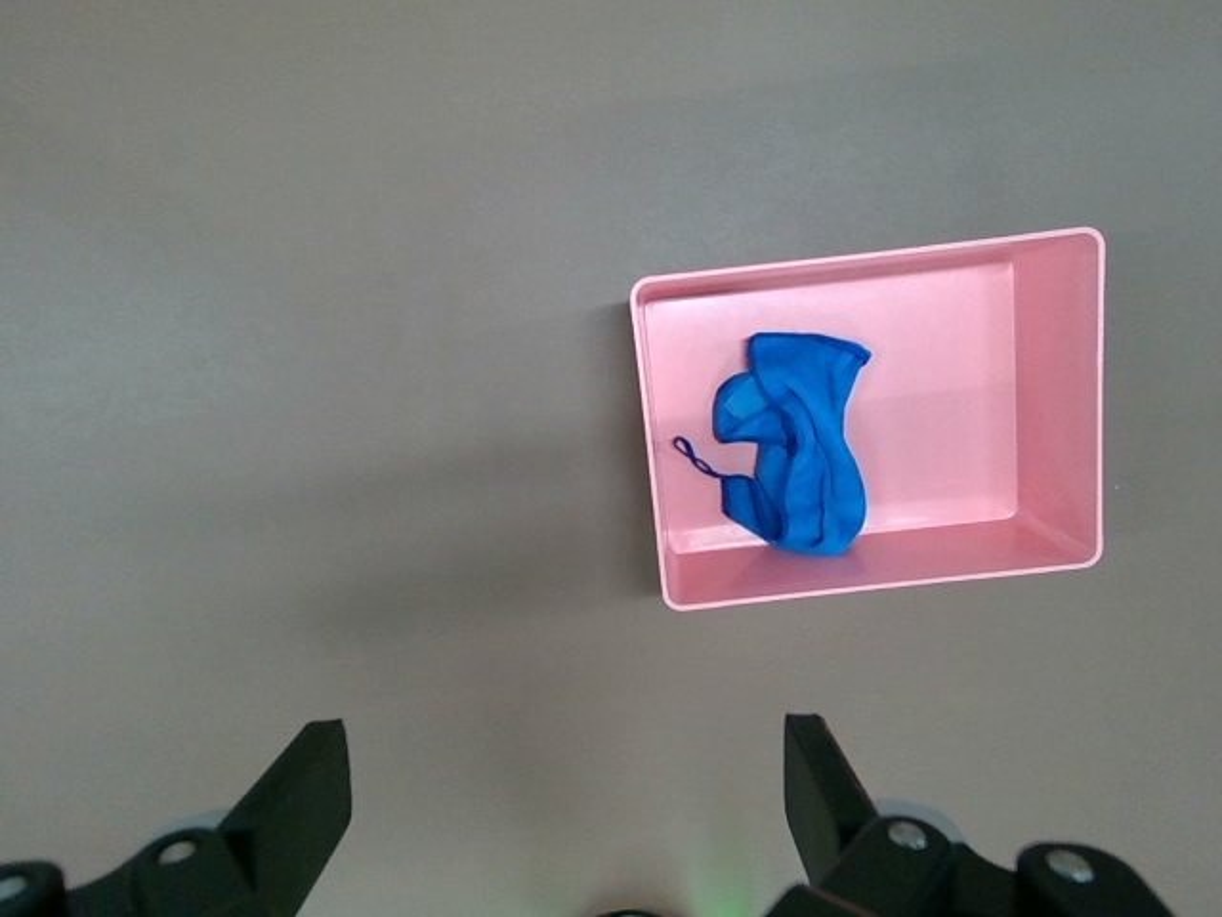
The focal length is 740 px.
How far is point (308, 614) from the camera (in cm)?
65.4
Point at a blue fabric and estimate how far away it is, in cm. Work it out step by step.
Pixel: (804, 497)
Edge pixels: (768, 540), (774, 332)
Span in the image = √((774 - 768)² + (540 - 332)²) = 208 px
Physical span ≈ 16.7 cm
Depth = focal length × physical span / span in the image = 740 × 16.7 / 208 = 59.4 cm
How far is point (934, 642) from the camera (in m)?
0.648
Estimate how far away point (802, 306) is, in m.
0.596
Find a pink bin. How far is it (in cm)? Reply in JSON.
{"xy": [974, 428], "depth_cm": 61.2}
